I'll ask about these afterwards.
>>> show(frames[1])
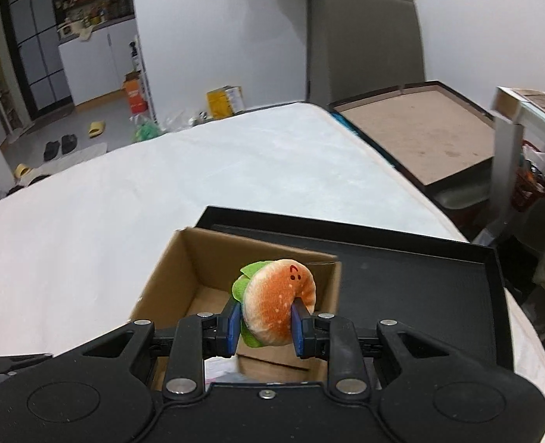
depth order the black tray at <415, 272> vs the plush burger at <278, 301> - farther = black tray
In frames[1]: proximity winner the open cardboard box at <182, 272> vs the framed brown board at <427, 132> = open cardboard box
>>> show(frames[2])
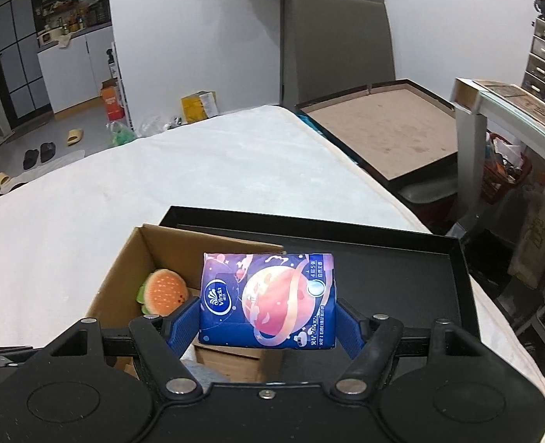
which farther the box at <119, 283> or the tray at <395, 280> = tray
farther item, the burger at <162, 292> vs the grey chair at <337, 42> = grey chair
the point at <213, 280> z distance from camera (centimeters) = 13
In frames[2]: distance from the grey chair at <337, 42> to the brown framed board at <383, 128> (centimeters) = 31
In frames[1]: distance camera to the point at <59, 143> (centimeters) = 163
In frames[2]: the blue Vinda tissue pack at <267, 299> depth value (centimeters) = 12
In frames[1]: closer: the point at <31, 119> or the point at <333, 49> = point at <333, 49>
